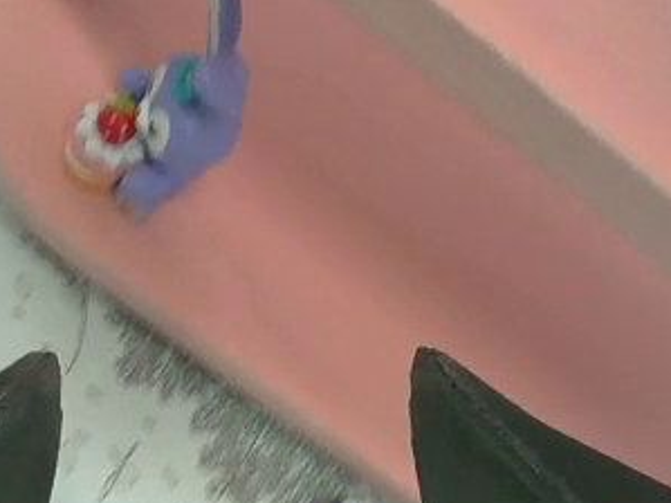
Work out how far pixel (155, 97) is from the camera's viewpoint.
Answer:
25.7 cm.
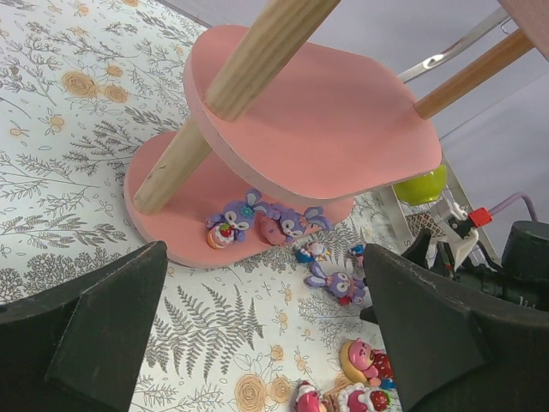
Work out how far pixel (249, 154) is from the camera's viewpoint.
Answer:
23.3 cm.
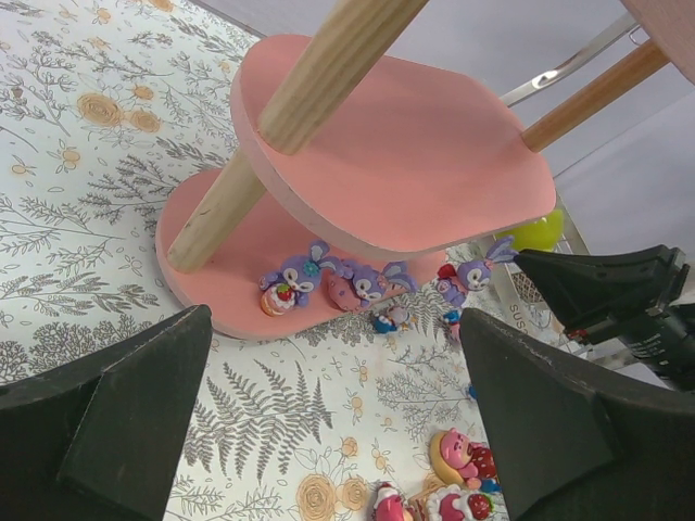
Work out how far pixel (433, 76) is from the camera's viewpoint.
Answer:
40.8 cm.
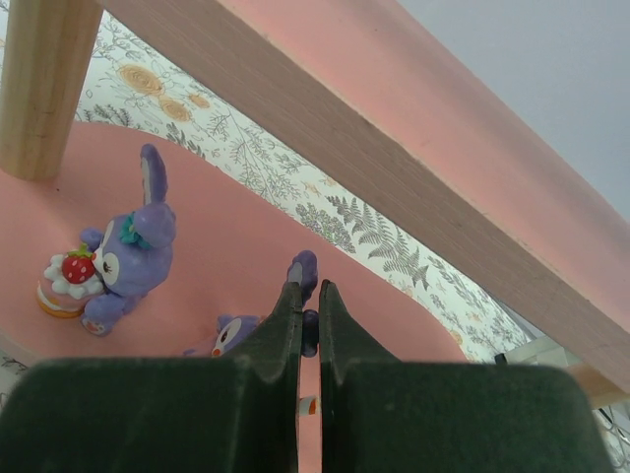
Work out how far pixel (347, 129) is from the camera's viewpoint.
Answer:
7.4 cm.
